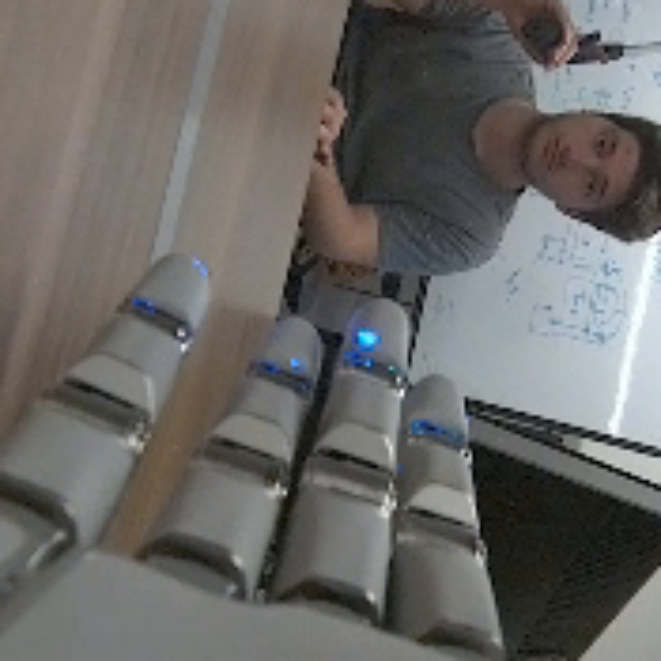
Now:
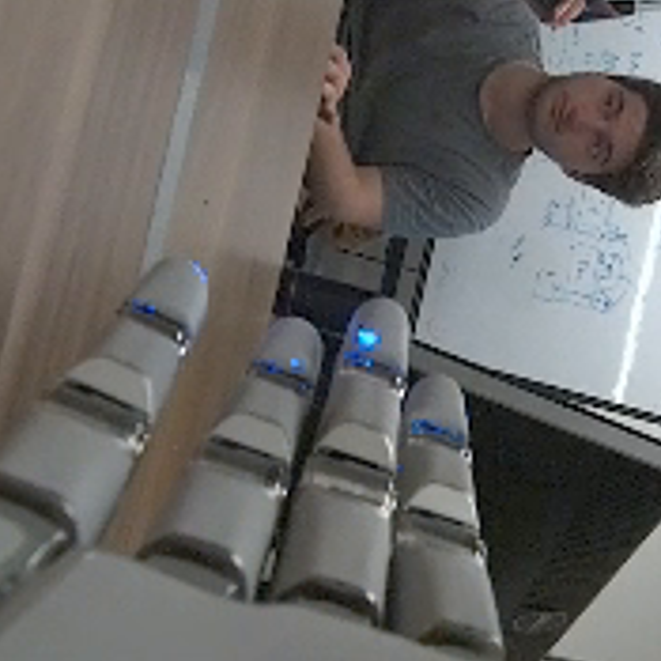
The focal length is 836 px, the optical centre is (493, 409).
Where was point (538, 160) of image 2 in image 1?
[532, 197]
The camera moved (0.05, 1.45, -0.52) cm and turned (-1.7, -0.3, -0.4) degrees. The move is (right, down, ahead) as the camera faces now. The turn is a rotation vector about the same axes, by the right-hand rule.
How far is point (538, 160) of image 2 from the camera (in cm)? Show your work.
Same point in image 1: (532, 197)
Lens distortion: small, but non-square pixels can throw off triangulation
Depth ≈ 198.9 cm
